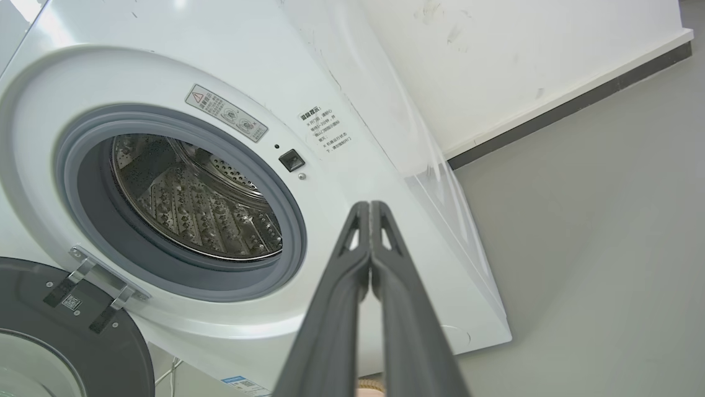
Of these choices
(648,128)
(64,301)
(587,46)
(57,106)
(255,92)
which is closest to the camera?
(255,92)

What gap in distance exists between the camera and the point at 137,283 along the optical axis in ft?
1.726

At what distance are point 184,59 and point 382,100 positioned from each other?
0.245 meters

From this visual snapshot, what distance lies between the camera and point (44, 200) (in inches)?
16.94

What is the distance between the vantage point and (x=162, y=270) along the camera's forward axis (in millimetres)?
522

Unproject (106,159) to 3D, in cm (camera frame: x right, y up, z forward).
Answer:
(-37.0, 5.8, 46.3)

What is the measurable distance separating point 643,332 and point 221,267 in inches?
27.37

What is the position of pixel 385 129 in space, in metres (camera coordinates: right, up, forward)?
(0.040, 0.082, 0.359)

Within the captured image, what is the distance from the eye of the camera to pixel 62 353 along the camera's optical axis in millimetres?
441

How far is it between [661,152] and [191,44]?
85.7 centimetres

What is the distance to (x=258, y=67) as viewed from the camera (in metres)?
0.271

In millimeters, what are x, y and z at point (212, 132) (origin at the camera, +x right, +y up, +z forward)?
(-154, 73, 340)

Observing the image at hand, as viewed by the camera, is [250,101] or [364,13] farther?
[364,13]

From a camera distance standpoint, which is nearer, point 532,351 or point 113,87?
point 113,87

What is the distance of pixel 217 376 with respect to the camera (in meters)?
0.669

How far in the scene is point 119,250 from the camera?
0.483 meters

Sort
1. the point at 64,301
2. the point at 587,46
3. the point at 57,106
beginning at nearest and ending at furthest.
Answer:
the point at 57,106
the point at 64,301
the point at 587,46

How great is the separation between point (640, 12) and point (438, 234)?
82.4 cm

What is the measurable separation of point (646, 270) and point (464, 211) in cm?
32.9

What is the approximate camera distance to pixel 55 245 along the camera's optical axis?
1.571 feet

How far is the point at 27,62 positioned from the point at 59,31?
0.060 m

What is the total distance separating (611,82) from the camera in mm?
758

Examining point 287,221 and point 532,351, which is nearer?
point 287,221
